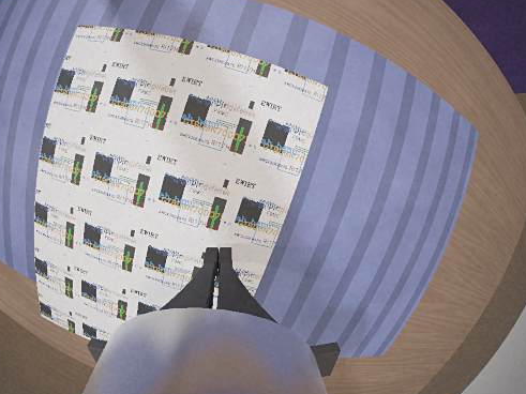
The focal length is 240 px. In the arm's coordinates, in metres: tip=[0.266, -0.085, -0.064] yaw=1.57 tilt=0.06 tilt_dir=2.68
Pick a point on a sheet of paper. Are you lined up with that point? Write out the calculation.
Sheet of paper: at (161, 171)
Spot straight below the gripper: (219, 250)
Error right in the image: about -0.040 m
Error up in the image: about 0.061 m
Image right, in the arm's axes = (cos(yaw), sin(yaw)) = (cos(1.57), sin(1.57)) = (0.001, 1.000)
Image up, in the arm's axes = (-sin(yaw), cos(yaw)) = (-1.000, 0.001)
Move = error right * image right + error up * image up = -0.040 * (0.001, 1.000) + 0.061 * (-1.000, 0.001) = (-0.061, -0.040) m
Goal = tip + move = (0.266, -0.085) + (-0.061, -0.040) = (0.205, -0.125) m
Length of the move = sqrt((-0.061)^2 + (-0.040)^2) = 0.073 m
Lined up (within 0.02 m)? 0.073 >= 0.02, so no
